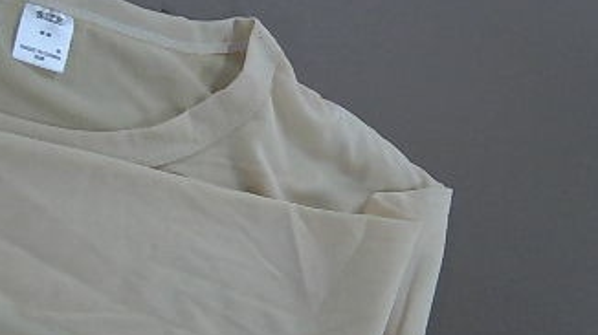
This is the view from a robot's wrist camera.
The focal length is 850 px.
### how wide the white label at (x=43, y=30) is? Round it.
About 0.02 m.

